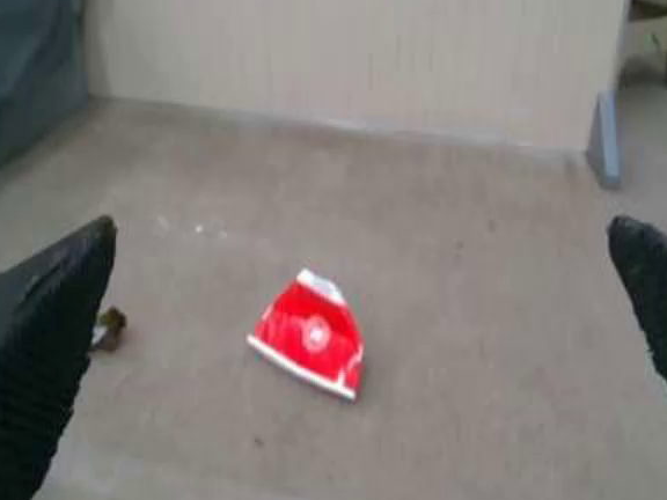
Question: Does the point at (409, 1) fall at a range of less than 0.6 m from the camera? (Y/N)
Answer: N

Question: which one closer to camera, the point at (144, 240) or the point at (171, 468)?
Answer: The point at (171, 468)

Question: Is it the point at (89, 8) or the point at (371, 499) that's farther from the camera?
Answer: The point at (89, 8)

